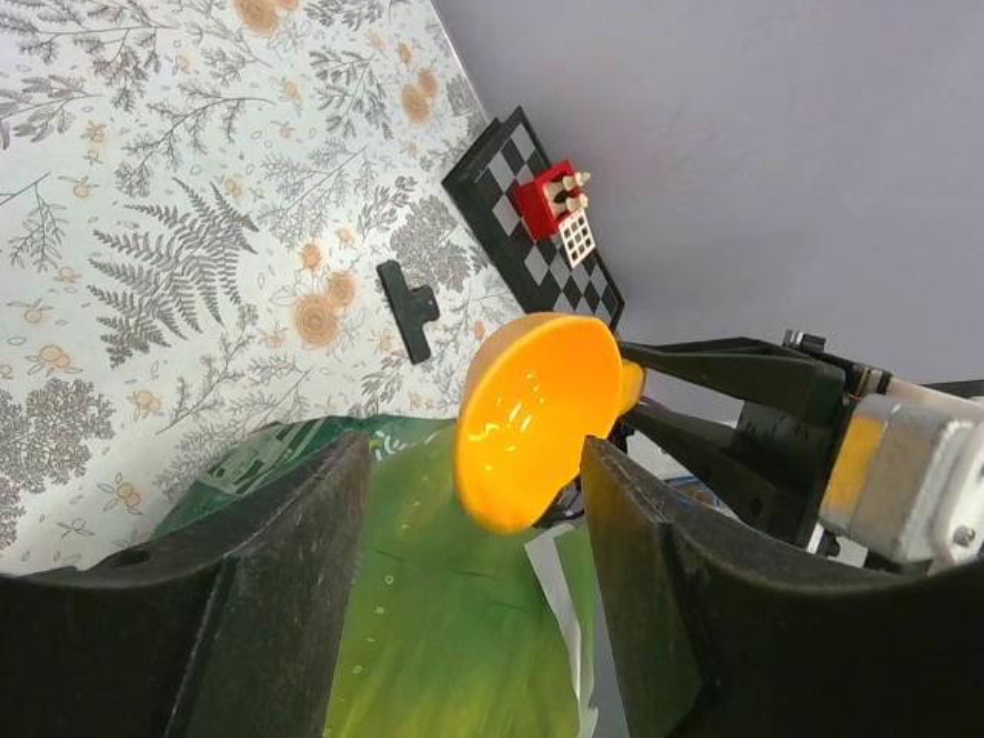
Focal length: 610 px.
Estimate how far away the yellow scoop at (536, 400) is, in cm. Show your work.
Actual size ≈ 7.7 cm
Endpoints: (460, 495), (600, 322)
Apparent size = sqrt((600 - 460)^2 + (495 - 322)^2) = 223 px
Depth = focal length * actual size / apparent size = 610 * 7.7 / 223 = 21.1 cm
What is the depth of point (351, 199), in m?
0.56
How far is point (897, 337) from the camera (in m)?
0.72
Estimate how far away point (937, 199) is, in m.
0.61
